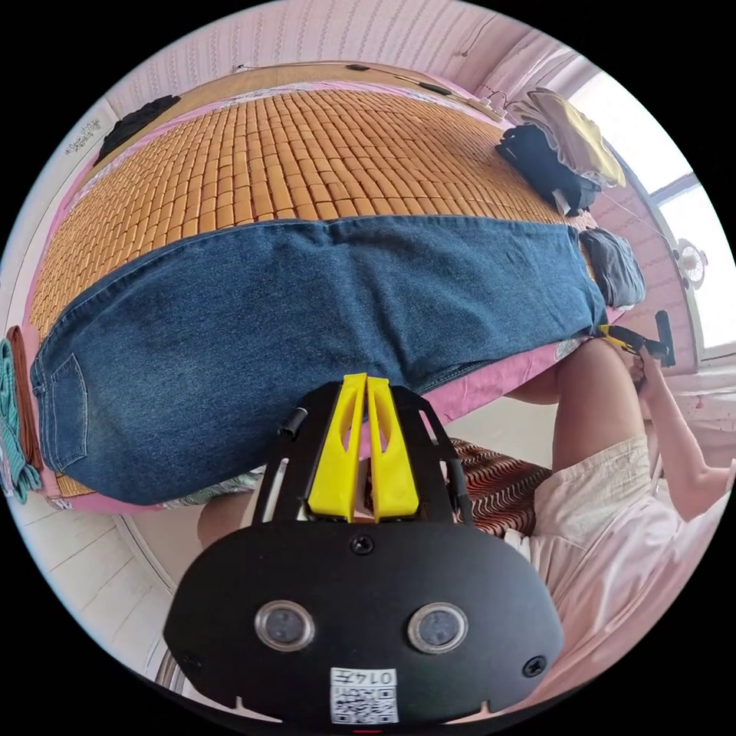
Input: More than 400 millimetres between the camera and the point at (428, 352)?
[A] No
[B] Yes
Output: A
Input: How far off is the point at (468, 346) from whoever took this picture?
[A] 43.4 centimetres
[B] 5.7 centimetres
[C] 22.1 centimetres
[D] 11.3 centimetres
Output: C
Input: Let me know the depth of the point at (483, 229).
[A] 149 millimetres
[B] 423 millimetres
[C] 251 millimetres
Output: C
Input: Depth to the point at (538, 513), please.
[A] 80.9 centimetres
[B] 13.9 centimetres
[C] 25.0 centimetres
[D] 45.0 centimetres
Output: C
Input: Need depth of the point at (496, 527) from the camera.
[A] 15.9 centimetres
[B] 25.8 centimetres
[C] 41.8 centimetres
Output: B
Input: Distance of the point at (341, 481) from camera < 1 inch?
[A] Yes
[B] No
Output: B
